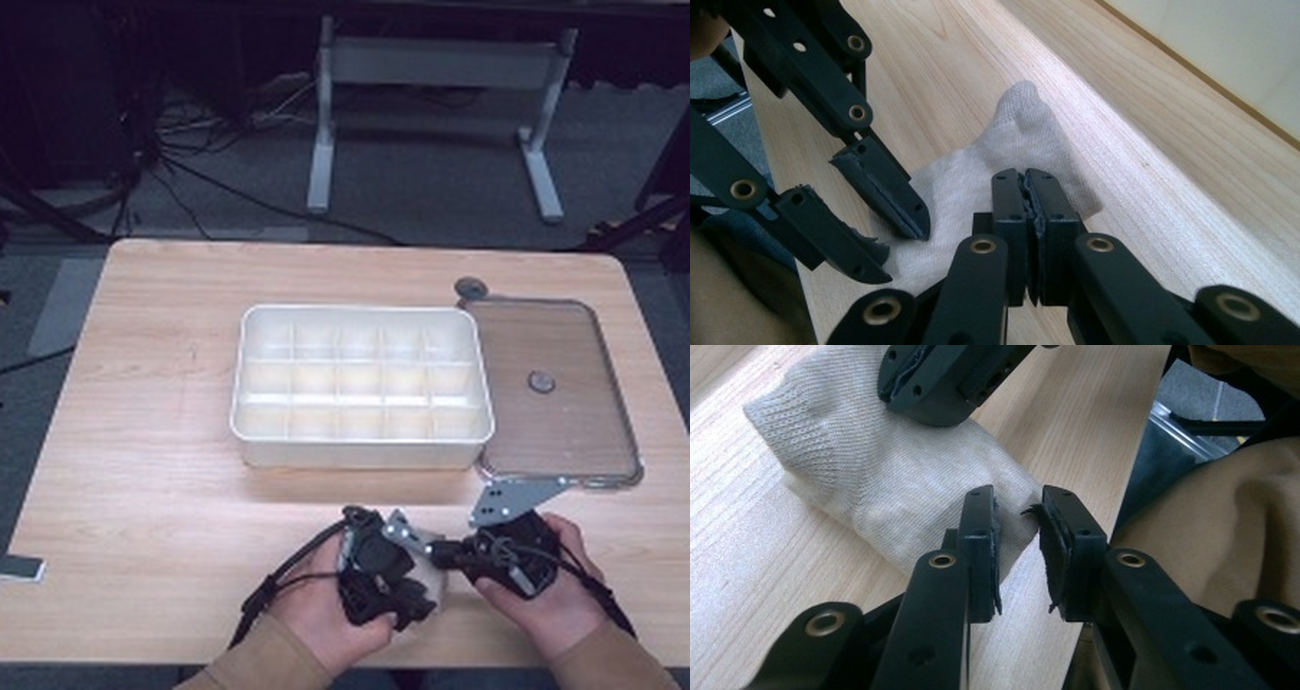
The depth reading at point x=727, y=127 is 1.05m.
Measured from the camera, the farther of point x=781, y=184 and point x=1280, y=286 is point x=781, y=184.
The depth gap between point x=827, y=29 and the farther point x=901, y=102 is 0.09m.
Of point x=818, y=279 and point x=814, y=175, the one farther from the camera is point x=814, y=175.
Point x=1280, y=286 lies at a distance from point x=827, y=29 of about 0.18m.
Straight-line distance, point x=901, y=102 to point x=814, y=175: 0.06m.
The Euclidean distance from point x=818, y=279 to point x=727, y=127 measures 1.25m.
